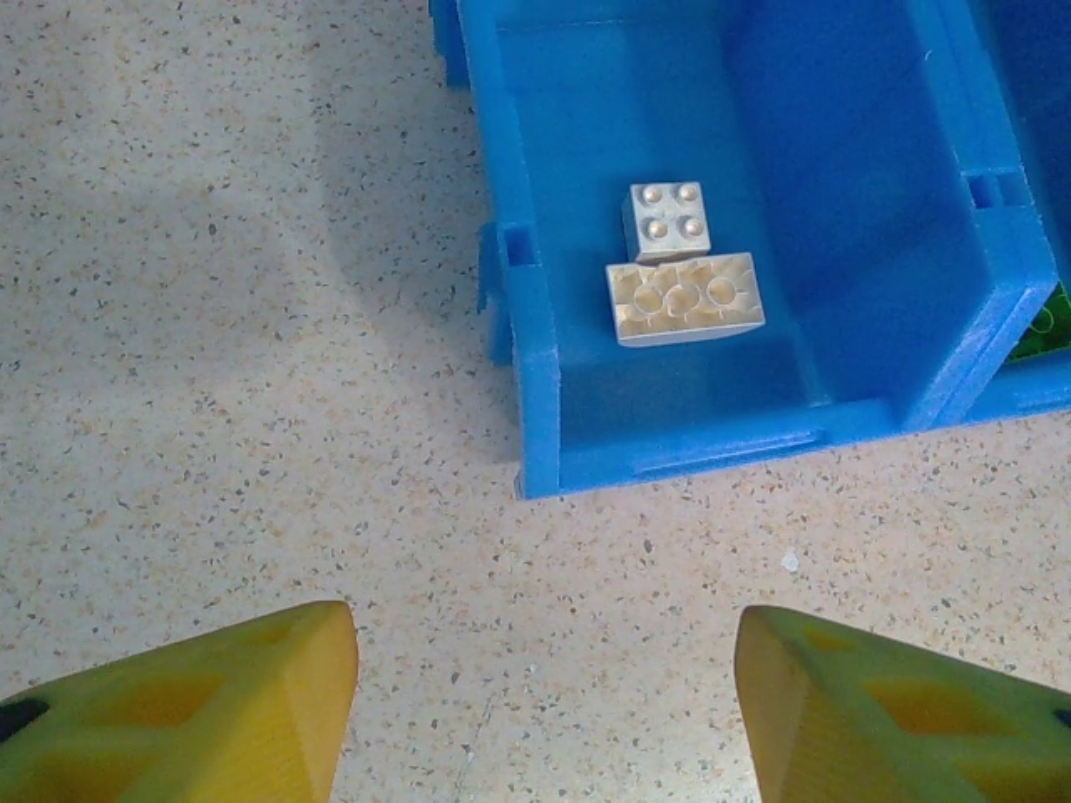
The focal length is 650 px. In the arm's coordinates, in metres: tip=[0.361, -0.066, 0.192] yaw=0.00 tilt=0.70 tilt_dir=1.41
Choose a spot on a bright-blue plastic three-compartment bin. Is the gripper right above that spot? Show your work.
Bright-blue plastic three-compartment bin: at (872, 143)
Spot straight below the gripper: (489, 579)
Offset right in the image ≈ 0.129 m
Offset up in the image ≈ 0.153 m
Image right, in the arm's axes = (cos(yaw), sin(yaw)) = (cos(0.00), sin(0.00)) = (1.000, 0.000)
Image up, in the arm's axes = (-sin(yaw), cos(yaw)) = (0.000, 1.000)
Move = offset right × image right + offset up × image up = 0.129 × (1.000, 0.000) + 0.153 × (0.000, 1.000) = (0.129, 0.153) m
Target = tip + move = (0.361, -0.066) + (0.129, 0.153) = (0.490, 0.087) m
Length of the move = √(0.129² + 0.153²) = 0.200 m
Lined up (within 0.02 m)? 0.200 ≥ 0.02, so no
